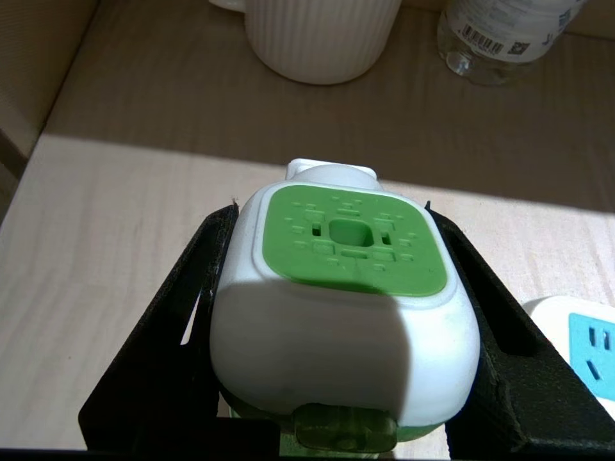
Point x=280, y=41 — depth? 228 mm
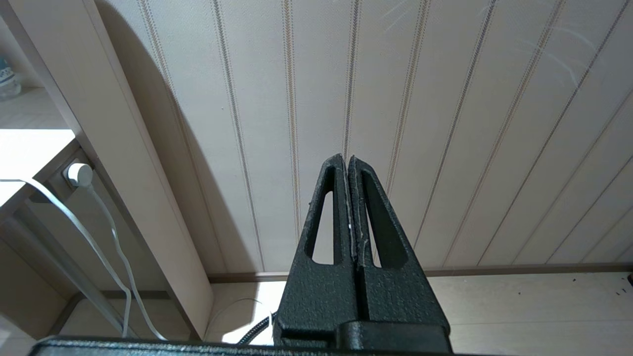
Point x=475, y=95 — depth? 618 mm
